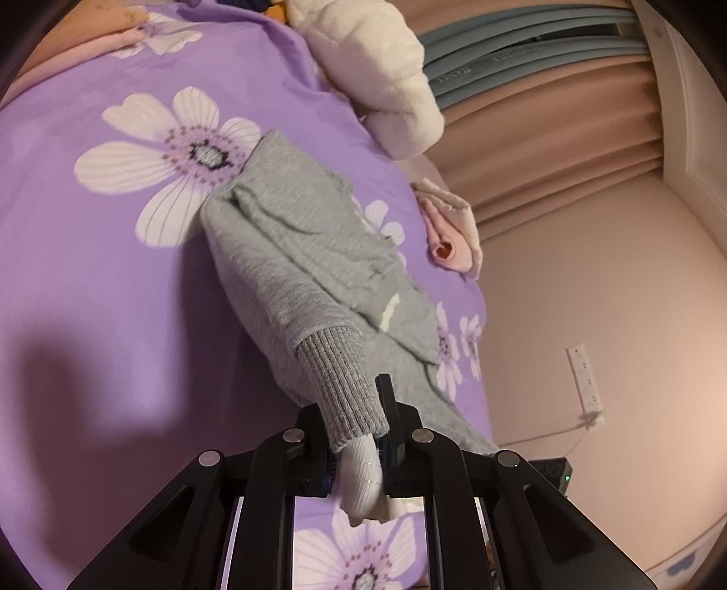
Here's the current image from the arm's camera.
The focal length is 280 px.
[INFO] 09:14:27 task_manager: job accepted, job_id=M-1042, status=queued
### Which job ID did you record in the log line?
The job ID in the log line is M-1042.

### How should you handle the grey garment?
I should hold the fabric firmly but lift it slowly so that it doesn't snag or drag the bedding along.

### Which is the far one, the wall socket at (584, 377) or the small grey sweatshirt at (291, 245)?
The wall socket

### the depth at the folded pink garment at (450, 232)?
About 680mm

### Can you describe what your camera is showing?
My gripper is at the ribbed end of a grey garment lying on a purple floral bedspread, with a fluffy white item and a pink and white bundle near the far edge and a curtain and wall beyond.

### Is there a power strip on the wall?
Yes, a white power strip is on the wall to the right.

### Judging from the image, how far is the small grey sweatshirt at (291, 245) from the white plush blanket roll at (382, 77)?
About 382mm

